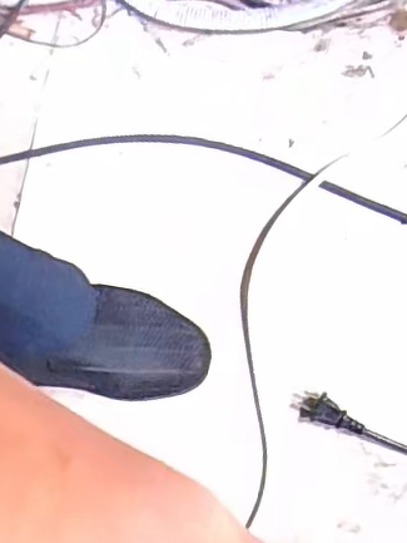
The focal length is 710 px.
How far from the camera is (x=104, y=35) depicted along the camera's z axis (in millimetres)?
745

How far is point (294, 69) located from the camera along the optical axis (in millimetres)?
727

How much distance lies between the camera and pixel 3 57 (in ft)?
2.425

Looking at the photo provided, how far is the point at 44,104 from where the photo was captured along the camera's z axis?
28.82 inches

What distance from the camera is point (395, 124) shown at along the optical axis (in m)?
0.709

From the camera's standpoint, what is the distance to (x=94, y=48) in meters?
0.738

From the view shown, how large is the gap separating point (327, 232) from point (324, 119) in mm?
112

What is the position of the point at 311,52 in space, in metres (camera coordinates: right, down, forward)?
(0.112, -0.228, 0.731)

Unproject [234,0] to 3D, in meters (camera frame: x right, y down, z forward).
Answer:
(0.033, -0.285, 0.743)

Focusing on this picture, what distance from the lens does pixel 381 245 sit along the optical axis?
694 mm

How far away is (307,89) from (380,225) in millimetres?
159

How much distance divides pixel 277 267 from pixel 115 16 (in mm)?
311

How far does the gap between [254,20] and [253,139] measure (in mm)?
132

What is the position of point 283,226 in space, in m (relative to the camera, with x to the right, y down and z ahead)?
(0.080, -0.045, 0.704)

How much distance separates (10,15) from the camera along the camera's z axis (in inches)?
29.16

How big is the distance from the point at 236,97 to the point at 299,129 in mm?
74

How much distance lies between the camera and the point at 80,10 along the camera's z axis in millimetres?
736

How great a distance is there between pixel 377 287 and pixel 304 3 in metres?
0.307
